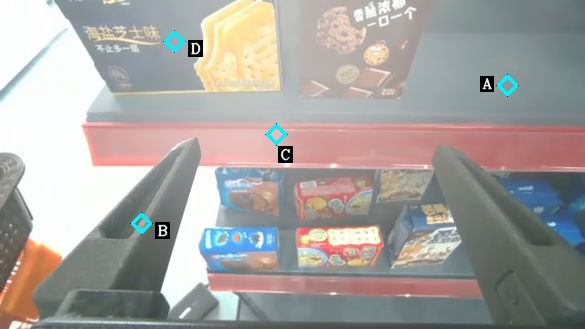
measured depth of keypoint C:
25.5cm
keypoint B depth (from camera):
8.3cm
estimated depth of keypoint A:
26.9cm
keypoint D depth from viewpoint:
23.7cm
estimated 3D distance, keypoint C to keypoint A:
21.5cm
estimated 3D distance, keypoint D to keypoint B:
20.0cm
